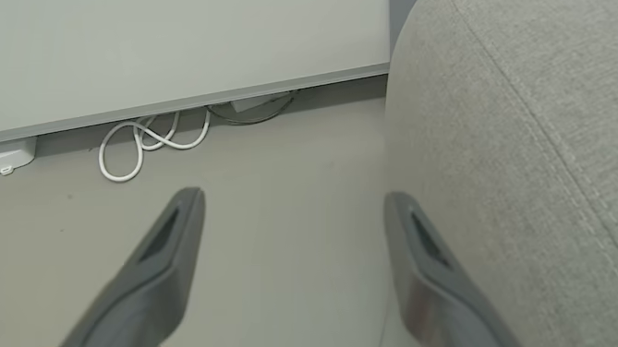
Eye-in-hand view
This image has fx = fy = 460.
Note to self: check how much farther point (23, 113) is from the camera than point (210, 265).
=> Roughly 5.2 inches.
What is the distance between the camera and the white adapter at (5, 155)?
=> Approximately 30.8 inches.
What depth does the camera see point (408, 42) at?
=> Estimated at 14.1 inches.
